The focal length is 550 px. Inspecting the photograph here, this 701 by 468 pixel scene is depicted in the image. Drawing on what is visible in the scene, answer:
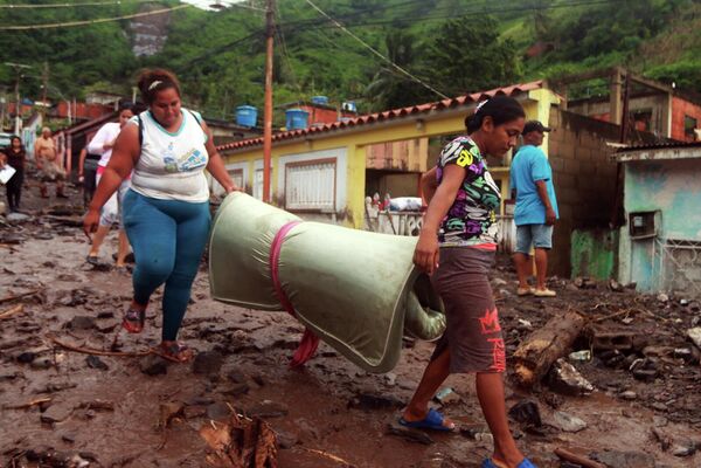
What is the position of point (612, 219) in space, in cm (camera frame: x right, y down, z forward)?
(447, -25, 938)

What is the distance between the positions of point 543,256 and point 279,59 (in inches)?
1927

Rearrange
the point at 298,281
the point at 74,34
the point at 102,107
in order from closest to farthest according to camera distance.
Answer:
the point at 298,281, the point at 102,107, the point at 74,34

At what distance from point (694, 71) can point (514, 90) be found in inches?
1205

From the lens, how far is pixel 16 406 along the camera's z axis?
2.54m

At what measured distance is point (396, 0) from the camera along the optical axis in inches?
2746

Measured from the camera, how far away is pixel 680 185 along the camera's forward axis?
8.15m

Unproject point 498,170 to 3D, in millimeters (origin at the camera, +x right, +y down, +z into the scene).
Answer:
(4699, -2025, 17484)

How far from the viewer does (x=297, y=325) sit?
445cm

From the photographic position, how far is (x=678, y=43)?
39.7m

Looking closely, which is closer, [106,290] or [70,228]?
[106,290]

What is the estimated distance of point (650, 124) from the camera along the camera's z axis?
16547mm

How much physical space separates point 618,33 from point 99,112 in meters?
41.4

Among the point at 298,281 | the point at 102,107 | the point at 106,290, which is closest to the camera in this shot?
the point at 298,281

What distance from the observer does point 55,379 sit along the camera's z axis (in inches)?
114

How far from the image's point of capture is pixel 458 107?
31.2ft

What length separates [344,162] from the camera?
42.1 feet

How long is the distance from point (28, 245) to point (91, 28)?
203 ft

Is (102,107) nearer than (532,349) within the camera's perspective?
No

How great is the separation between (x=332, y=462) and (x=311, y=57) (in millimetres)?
55470

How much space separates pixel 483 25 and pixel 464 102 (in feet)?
74.5

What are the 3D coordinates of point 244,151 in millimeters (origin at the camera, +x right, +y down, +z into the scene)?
(-3272, -2549, 17016)

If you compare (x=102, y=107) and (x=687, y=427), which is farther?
(x=102, y=107)
